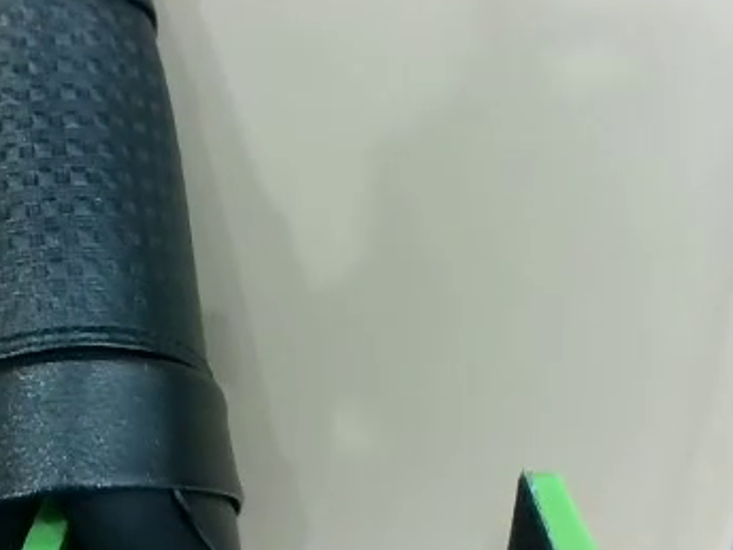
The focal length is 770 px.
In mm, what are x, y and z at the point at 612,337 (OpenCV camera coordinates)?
(73, 18, 220)

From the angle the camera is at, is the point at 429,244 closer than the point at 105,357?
No

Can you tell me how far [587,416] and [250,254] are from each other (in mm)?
113

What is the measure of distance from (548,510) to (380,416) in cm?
10.3

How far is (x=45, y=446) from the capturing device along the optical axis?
0.361 ft

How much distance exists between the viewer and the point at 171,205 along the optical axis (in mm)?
147

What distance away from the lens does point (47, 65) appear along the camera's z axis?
135mm

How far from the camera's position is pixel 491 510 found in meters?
0.234

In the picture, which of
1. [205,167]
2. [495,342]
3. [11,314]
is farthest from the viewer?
[495,342]

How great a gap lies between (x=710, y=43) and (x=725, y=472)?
14.1 cm

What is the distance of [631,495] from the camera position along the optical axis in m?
0.239

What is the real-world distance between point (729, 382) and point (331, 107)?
0.502 ft

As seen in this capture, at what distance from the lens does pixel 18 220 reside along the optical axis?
124 millimetres

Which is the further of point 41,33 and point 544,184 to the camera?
point 544,184

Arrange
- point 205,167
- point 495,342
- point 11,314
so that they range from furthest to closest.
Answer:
point 495,342
point 205,167
point 11,314

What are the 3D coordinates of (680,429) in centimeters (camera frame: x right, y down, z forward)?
(10.2, 4.9, 23.4)

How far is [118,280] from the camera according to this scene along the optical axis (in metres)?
0.128

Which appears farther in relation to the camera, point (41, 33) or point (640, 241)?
point (640, 241)

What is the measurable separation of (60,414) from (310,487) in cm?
12.4

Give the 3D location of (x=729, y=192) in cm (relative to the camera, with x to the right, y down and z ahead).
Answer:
(10.8, -2.4, 21.1)

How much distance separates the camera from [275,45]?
7.35 inches

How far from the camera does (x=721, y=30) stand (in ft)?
0.646
